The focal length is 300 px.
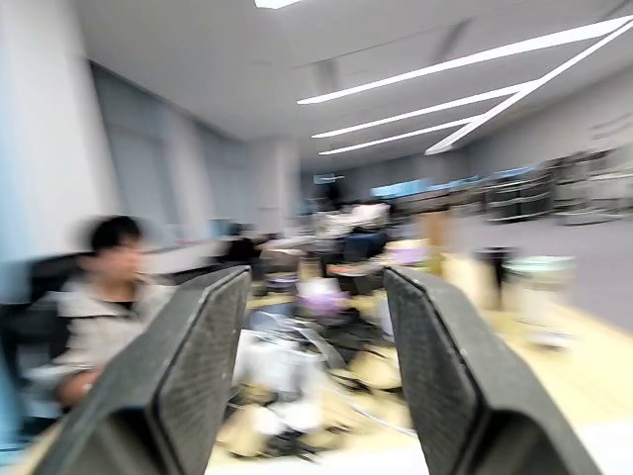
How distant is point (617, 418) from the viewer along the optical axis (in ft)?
1.376

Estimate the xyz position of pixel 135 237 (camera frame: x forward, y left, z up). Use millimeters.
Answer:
(1102, 661, 69)

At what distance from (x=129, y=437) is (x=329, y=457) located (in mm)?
469

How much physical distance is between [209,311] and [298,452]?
0.479 meters

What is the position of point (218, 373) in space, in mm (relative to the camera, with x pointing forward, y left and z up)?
(76, 25, -30)

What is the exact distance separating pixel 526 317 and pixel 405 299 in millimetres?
839

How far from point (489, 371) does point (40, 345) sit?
1293 mm

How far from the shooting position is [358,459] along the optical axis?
427 millimetres

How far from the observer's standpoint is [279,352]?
0.614 meters

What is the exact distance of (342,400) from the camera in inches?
22.78

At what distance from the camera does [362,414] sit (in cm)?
53.1

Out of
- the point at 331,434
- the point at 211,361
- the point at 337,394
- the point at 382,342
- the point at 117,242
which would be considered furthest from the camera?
the point at 117,242

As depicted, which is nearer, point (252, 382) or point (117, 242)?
point (252, 382)

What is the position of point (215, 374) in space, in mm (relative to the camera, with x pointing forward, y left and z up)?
(74, 25, -29)

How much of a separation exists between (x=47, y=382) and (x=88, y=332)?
0.553 ft

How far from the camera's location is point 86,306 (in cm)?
101.1

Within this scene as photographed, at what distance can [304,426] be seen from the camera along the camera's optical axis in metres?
0.491

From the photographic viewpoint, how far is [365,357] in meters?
0.717

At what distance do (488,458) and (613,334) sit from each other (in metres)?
0.829

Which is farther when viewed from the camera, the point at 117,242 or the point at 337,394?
the point at 117,242

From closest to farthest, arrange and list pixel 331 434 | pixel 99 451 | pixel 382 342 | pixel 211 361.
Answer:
pixel 99 451 < pixel 211 361 < pixel 331 434 < pixel 382 342

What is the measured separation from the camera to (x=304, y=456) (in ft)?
1.469

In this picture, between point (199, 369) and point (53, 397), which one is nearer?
point (199, 369)
